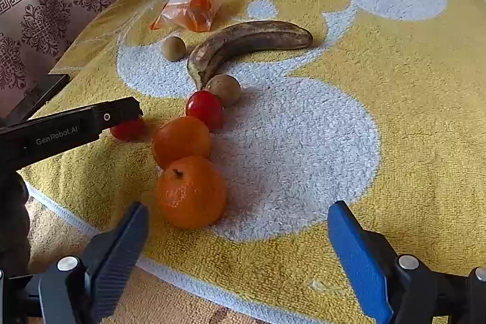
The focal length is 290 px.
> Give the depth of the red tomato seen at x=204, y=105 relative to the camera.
Close to 20.1 centimetres.
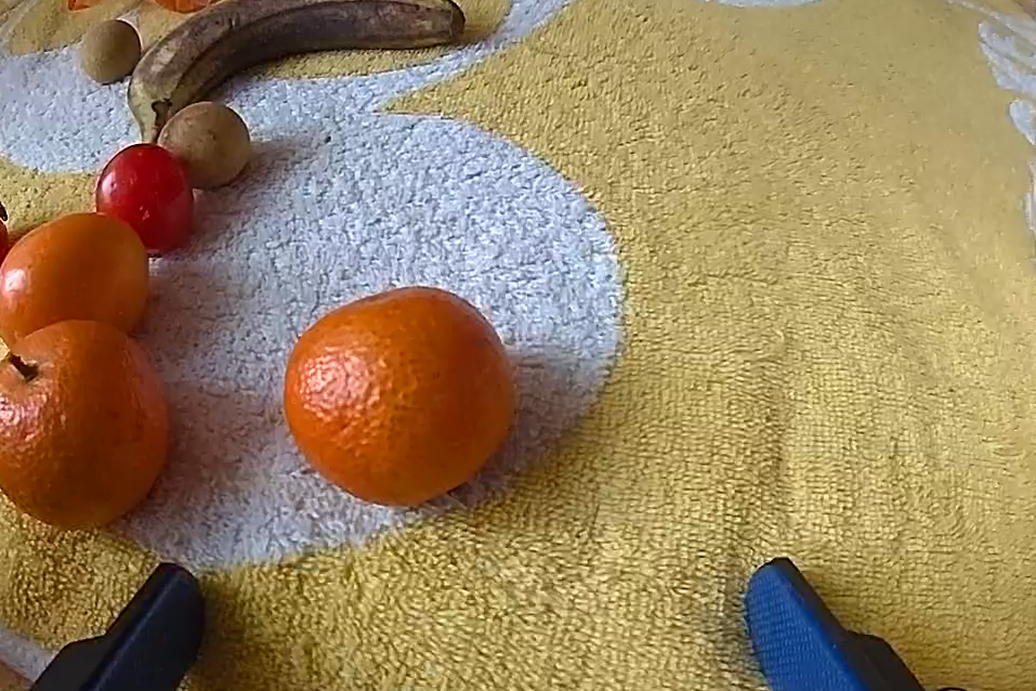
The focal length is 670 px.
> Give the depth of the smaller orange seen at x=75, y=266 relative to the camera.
Close to 12.5 centimetres.
